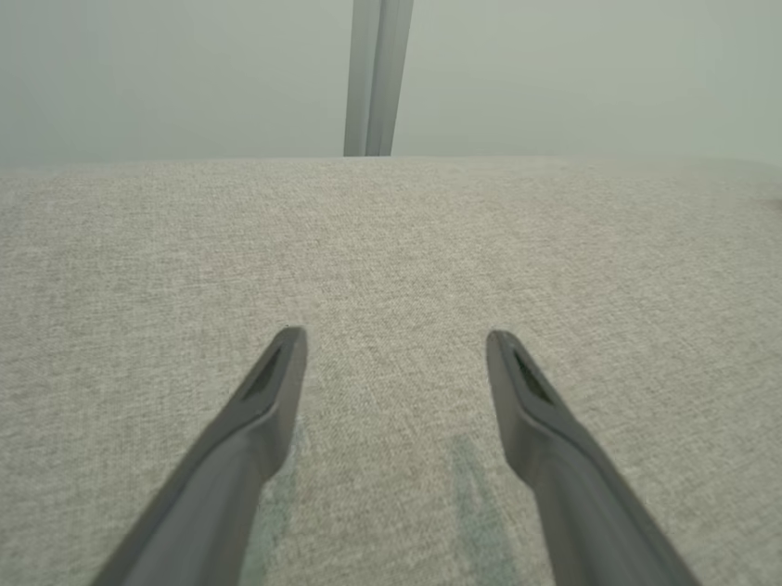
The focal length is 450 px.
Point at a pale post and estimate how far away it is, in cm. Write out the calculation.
Position in the image: (378, 75)
Opposite edges: (349, 76), (402, 80)
Apparent size = sqrt((402 - 349)^2 + (80 - 76)^2) = 53 px
Physical size: about 7.0 cm
Distance from the camera = focal length * physical size / apparent size = 450 * 7.0 / 53 = 59.4 cm
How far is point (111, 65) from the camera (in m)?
0.462
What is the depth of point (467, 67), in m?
0.602
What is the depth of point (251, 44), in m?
0.495
